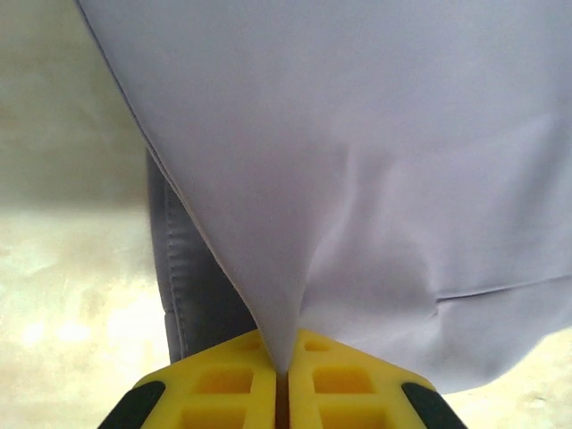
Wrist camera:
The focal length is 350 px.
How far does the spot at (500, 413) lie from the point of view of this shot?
approx. 9.9 inches

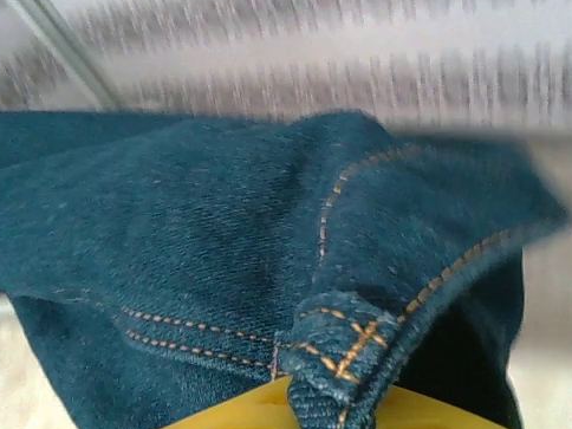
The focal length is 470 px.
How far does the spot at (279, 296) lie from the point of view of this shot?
approx. 4.5 inches

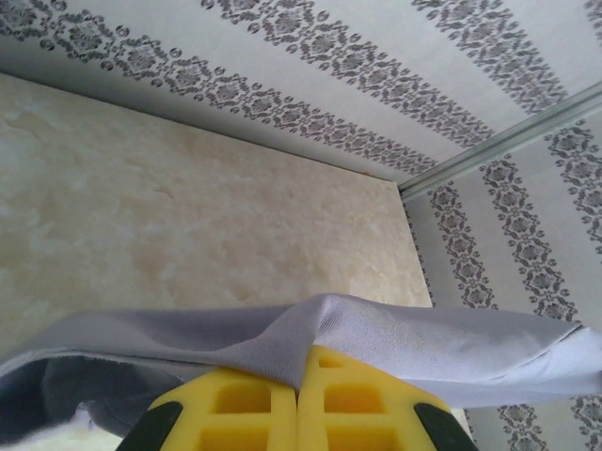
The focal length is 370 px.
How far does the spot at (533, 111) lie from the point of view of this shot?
approx. 28.1 inches

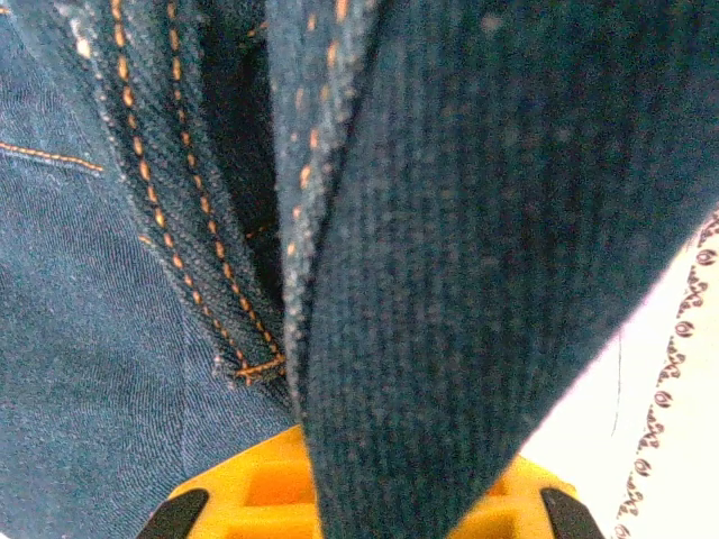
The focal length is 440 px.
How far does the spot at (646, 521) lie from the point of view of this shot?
approx. 12.7 inches

